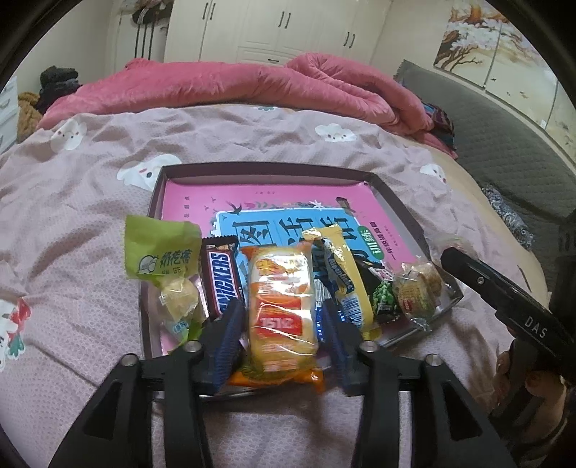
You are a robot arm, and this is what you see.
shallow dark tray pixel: (392, 205)
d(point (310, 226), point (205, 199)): 11.9cm
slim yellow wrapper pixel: (345, 277)
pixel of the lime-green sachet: (161, 255)
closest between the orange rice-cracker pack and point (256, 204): the orange rice-cracker pack
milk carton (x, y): not found
